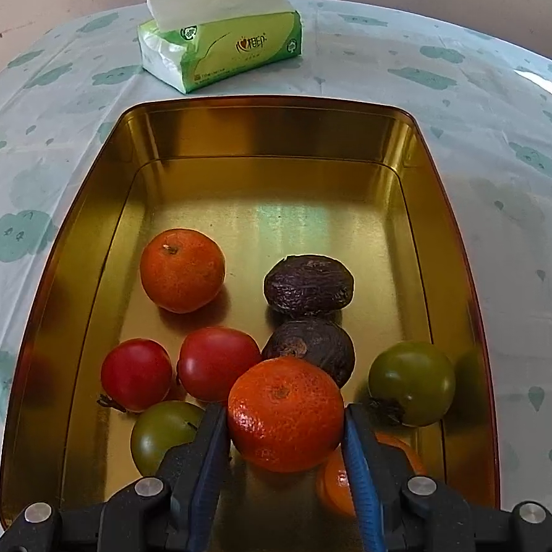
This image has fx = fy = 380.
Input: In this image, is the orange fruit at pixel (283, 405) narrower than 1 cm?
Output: no
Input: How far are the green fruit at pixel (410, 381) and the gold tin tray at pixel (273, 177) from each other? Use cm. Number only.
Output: 15.5
